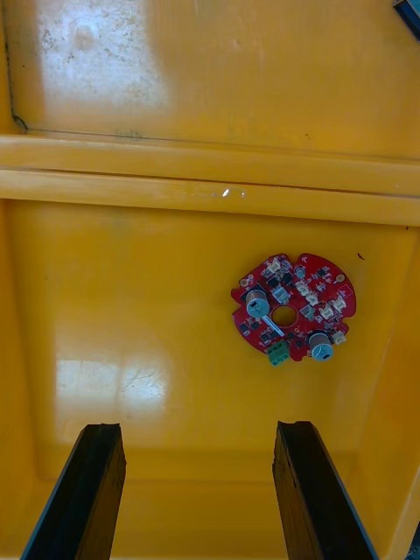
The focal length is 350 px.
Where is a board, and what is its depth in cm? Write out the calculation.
Position in the image: (294, 307)
Edge pixels: (233, 313), (356, 302)
Apparent size = sqrt((356 - 233)^2 + (313 - 302)^2) = 123 px
Physical size ≈ 9.2 cm
Depth = focal length * physical size / apparent size = 350 * 9.2 / 123 = 26.2 cm
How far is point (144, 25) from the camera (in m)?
0.207
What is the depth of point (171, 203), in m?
0.180
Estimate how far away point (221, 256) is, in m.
0.257
